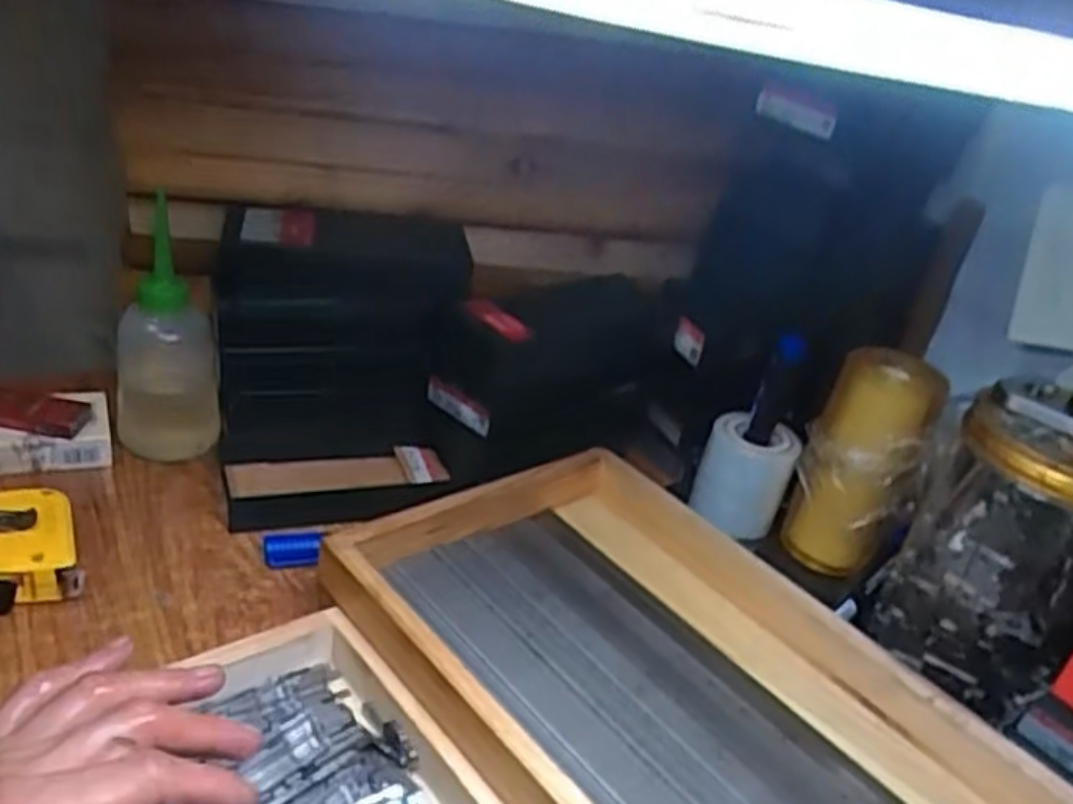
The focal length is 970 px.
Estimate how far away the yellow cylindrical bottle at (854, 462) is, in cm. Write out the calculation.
Edges: (897, 350), (827, 575)
Real size ≈ 13.8 cm
Apparent size = √((897 − 827)² + (575 − 350)²) = 236 px
Depth = focal length × real size / apparent size = 970 × 13.8 / 236 = 56.7 cm
